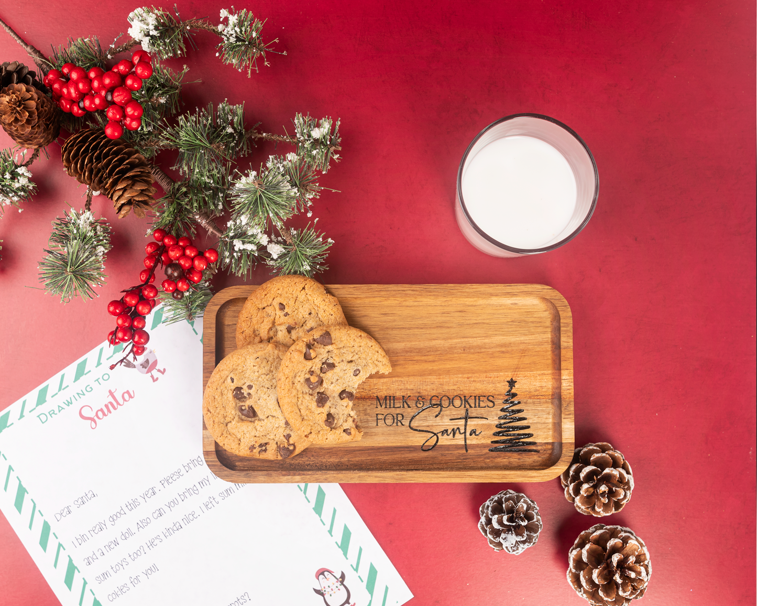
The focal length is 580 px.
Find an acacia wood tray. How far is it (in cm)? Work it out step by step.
Position in the image: (436, 387)
Edge pixels: (203, 423), (572, 375)
Span in the image = √((572 - 203)² + (423 - 375)²) = 372 px
Real span ≈ 23.4 cm
Depth = focal length × real span / span in the image = 580 × 23.4 / 372 = 36.5 cm
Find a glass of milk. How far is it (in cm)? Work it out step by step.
Position in the image: (525, 186)
Edge pixels: (469, 241), (578, 136)
Span in the image = √((578 - 469)² + (241 - 136)²) = 151 px
Real span ≈ 8.7 cm
Depth = focal length × real span / span in the image = 580 × 8.7 / 151 = 33.4 cm
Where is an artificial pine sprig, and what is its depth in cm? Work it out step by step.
Position in the image: (76, 256)
Edge pixels: (63, 301), (88, 210)
Span in the image = √((88 - 63)² + (301 - 210)²) = 94 px
Real span ≈ 5.6 cm
Depth = focal length × real span / span in the image = 580 × 5.6 / 94 = 34.6 cm
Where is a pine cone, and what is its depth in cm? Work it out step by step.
Position in the image: (110, 170)
Edge pixels: (69, 137), (151, 202)
Span in the image = √((151 - 69)² + (202 - 137)²) = 105 px
Real span ≈ 5.9 cm
Depth = focal length × real span / span in the image = 580 × 5.9 / 105 = 32.6 cm
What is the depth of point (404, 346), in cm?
36.6
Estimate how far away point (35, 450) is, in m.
0.382
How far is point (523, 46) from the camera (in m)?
0.387
